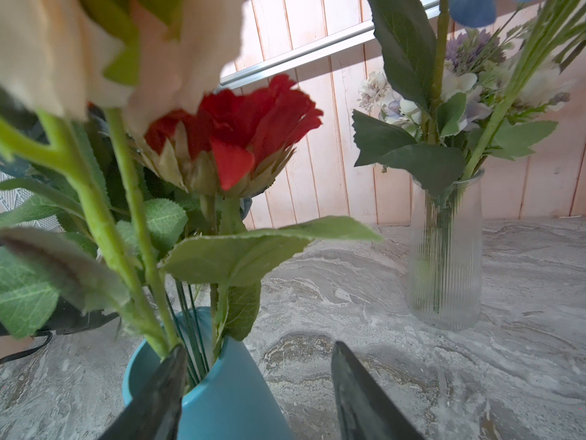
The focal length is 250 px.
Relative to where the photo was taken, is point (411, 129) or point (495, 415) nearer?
point (411, 129)

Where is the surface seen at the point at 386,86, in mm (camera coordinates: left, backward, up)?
(-100, -287, 138)

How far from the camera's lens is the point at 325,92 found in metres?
0.556

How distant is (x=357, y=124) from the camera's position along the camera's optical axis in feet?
0.641

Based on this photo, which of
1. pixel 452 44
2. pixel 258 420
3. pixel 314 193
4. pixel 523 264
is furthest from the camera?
pixel 314 193

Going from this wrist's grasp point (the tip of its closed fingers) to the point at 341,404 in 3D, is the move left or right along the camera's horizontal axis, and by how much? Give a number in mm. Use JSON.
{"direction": "right", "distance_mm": 32}

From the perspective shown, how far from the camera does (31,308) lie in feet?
0.302

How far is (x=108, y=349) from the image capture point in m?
0.437

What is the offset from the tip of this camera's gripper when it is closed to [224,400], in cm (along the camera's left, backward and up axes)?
(2.3, -3.9, -4.5)

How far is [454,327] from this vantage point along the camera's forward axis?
14.37 inches

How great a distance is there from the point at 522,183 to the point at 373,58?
0.362 m

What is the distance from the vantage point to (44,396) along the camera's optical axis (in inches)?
14.71

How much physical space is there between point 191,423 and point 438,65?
11.12 inches

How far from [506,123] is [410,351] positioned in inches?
10.52

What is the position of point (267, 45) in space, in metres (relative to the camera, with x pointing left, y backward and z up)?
(0.061, -0.539, 0.366)

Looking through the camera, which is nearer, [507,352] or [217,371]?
[217,371]

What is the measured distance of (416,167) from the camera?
18.0 centimetres

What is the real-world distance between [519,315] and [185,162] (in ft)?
1.514

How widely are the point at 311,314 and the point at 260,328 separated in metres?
0.090

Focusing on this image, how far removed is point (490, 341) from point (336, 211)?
0.386 m

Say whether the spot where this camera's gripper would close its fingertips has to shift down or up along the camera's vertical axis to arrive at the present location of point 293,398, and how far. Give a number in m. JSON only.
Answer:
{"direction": "down", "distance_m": 0.165}

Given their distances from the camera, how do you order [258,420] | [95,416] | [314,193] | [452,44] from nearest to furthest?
[258,420]
[452,44]
[95,416]
[314,193]

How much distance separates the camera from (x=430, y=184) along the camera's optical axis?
0.613ft

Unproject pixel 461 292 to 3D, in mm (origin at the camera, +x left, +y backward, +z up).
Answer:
(-206, -343, -84)

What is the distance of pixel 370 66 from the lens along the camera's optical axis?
1.689 ft

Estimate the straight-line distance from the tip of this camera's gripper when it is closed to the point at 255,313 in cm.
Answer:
7.4

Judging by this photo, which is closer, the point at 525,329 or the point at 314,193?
the point at 525,329
